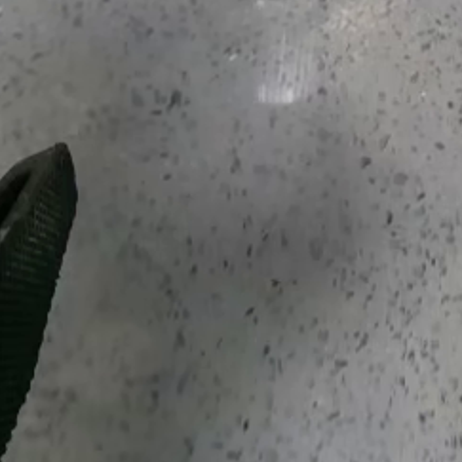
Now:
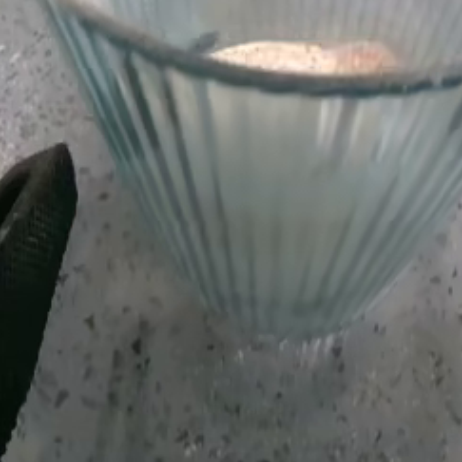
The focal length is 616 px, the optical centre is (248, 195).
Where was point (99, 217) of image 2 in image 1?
out of view
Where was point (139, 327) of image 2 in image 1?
out of view
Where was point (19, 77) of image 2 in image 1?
out of view
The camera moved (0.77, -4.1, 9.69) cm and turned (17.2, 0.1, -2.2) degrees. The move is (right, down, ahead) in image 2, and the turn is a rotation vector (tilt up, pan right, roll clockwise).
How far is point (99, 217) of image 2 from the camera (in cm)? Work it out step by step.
In image 1: out of view, so can't triangulate
Depth by eye ≈ 17.5 cm
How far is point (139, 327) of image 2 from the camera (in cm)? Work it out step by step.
In image 1: out of view, so can't triangulate
Depth by eye ≈ 15.9 cm
